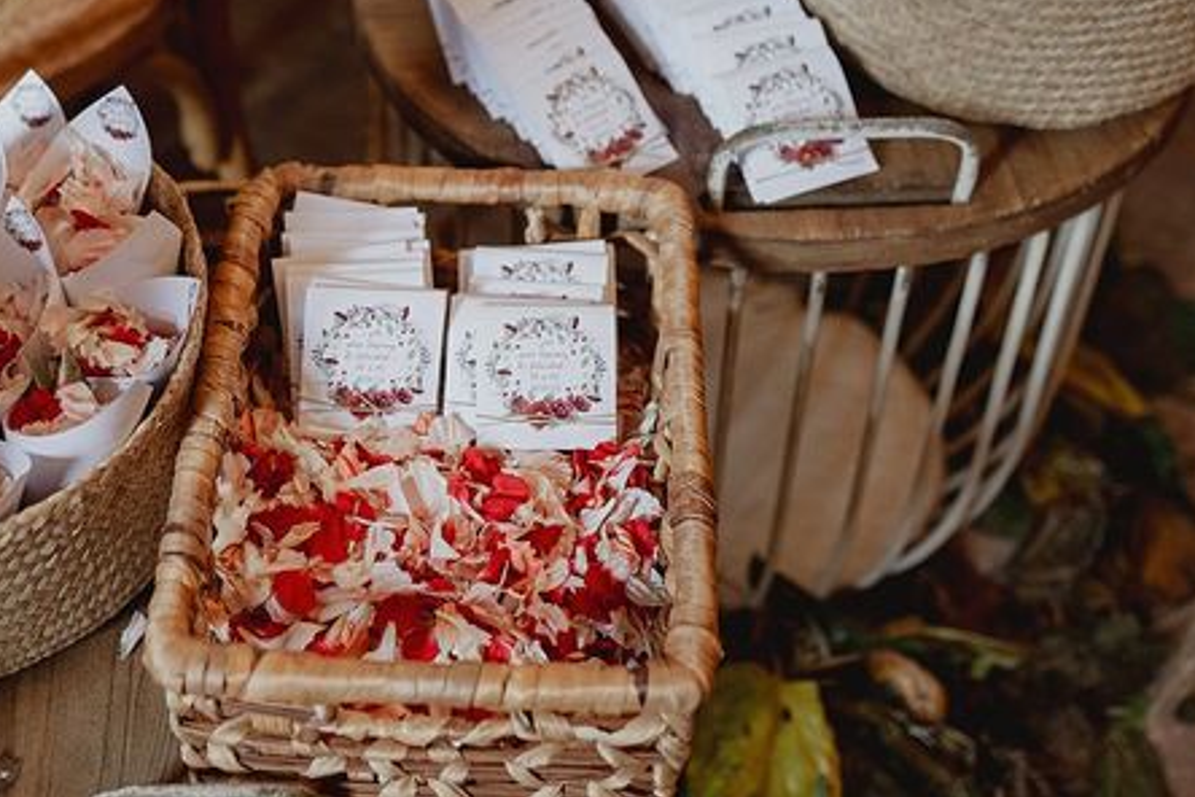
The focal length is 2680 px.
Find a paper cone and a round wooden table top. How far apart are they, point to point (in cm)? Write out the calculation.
Paper cone: pixel (82, 440), depth ≈ 132.5 cm
Round wooden table top: pixel (806, 224), depth ≈ 158.6 cm
Offset across the image ≈ 40.4 cm
Depth offset = 158.6 - 132.5 = 26.1 cm
Total distance = √(offset across the image² + depth offset²) = √(40.4² + 26.1²) = 48.1 cm
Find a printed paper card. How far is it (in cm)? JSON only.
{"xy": [534, 372], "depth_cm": 147.1}
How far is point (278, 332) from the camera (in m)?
1.537
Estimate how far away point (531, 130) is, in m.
1.623
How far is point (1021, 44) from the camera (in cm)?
155.2
